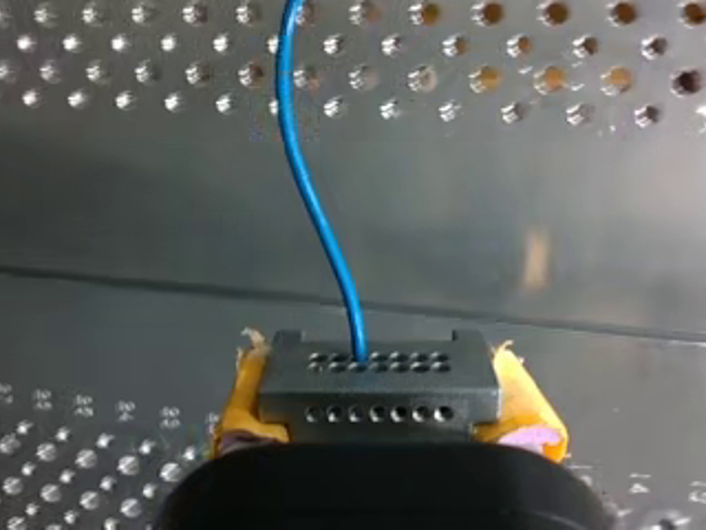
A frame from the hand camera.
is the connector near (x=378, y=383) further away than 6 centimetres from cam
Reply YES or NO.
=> YES
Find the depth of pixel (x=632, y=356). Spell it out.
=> twenty-two centimetres
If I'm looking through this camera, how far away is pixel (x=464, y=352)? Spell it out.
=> twelve centimetres
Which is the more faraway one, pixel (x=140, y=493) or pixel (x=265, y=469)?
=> pixel (x=140, y=493)
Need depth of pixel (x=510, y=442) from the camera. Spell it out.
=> eleven centimetres
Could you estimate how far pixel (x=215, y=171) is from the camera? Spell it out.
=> twenty-four centimetres
